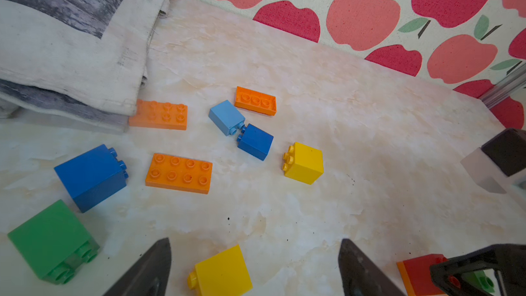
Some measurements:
Prompt: From the wrist camera view, is the orange studded plastic brick located at (176, 172) on the gripper's left side?
Response: yes

Prompt: fingertips—the green brick located at (53, 241) distance? Reply in plain English.
Response: Distance from the claw tips to the green brick located at (53, 241) is estimated at 15.2 centimetres.

Prompt: How much further along its pointing direction must the tool tip go to reach the level of the orange studded plastic brick located at (176, 172)? Reply in plain English.
Response: The axial distance from the jaws to the orange studded plastic brick located at (176, 172) is 11.7 centimetres.

